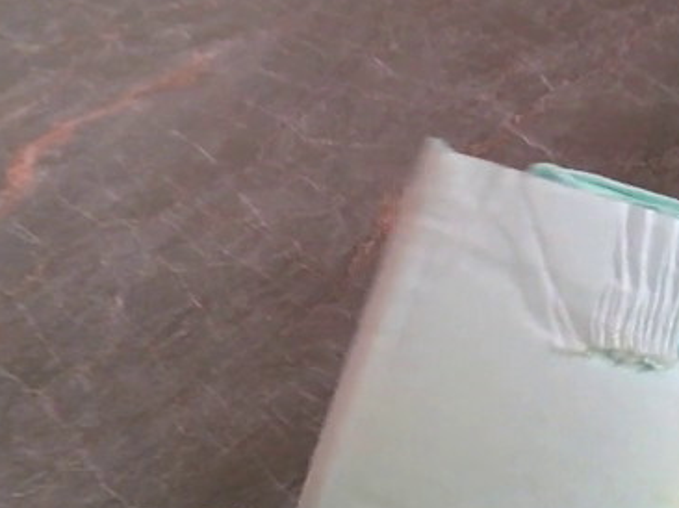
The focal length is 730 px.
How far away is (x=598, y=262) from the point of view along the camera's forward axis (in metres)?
0.081

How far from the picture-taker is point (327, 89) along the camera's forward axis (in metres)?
0.264

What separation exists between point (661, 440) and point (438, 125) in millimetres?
186

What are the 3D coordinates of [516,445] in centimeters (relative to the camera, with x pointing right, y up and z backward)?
(2.0, -2.2, -8.0)

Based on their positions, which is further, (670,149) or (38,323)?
(670,149)

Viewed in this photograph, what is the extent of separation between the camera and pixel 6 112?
0.251 meters

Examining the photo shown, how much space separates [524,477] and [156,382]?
4.75 inches

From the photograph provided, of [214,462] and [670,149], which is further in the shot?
[670,149]

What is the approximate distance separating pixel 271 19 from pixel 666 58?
0.160m

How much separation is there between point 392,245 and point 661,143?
198 mm

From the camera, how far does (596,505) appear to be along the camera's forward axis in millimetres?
78

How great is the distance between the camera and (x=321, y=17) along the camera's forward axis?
0.298 m

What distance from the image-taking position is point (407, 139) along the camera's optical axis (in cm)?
24.6

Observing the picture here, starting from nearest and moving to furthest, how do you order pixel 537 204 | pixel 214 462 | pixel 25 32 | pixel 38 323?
pixel 537 204 < pixel 214 462 < pixel 38 323 < pixel 25 32

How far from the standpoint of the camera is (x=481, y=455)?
81 millimetres

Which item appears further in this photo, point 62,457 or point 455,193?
point 62,457

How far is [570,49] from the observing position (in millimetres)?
288

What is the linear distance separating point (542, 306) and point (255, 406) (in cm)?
10.9

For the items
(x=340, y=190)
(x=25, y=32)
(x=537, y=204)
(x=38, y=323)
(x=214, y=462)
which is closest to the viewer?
(x=537, y=204)

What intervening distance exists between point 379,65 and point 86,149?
0.351 ft

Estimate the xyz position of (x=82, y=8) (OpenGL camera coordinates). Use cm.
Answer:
(-9.7, 9.4, -29.6)

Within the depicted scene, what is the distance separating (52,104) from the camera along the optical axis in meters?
0.255

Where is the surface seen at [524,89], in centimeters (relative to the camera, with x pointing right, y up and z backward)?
(6.9, 6.1, -26.8)
